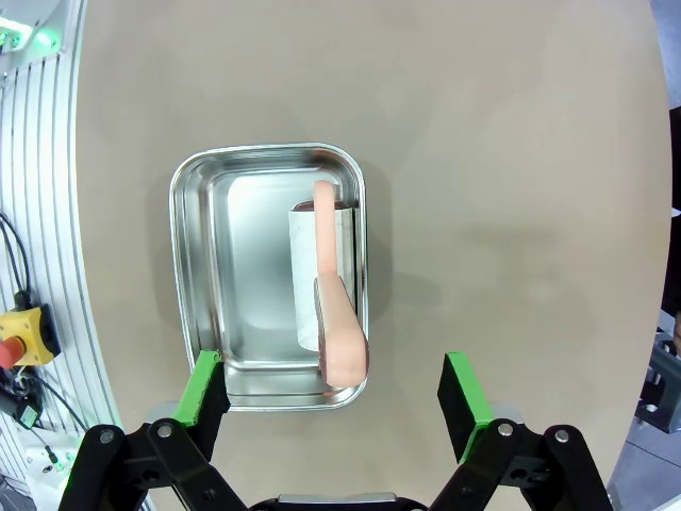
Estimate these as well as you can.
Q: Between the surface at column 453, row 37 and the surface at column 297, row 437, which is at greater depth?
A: The surface at column 297, row 437.
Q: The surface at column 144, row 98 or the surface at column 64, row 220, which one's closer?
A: It's the surface at column 144, row 98.
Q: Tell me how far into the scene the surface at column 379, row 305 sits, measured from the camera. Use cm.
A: Estimated at 31.2cm.
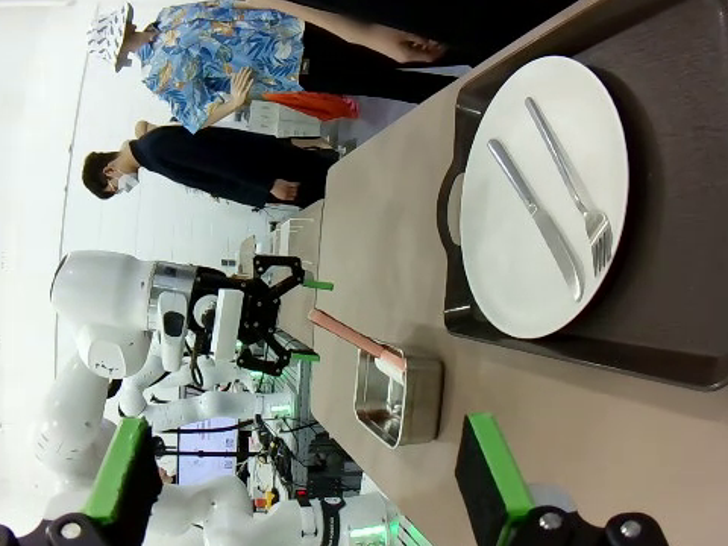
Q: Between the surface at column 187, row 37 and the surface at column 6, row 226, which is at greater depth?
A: The surface at column 6, row 226.
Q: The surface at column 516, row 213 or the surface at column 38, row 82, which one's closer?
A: It's the surface at column 516, row 213.
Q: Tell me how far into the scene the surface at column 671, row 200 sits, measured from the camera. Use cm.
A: Estimated at 35.5cm.
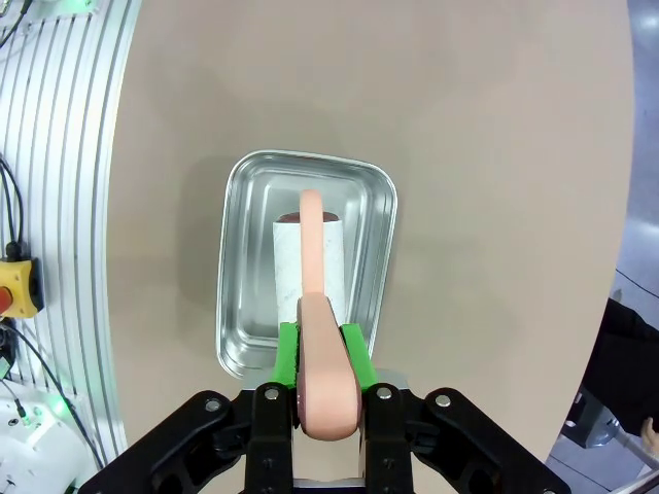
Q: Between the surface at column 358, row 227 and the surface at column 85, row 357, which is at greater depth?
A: The surface at column 85, row 357.
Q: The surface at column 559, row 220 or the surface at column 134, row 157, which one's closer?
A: It's the surface at column 134, row 157.
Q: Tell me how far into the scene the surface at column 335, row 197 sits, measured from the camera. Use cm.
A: Estimated at 32.5cm.
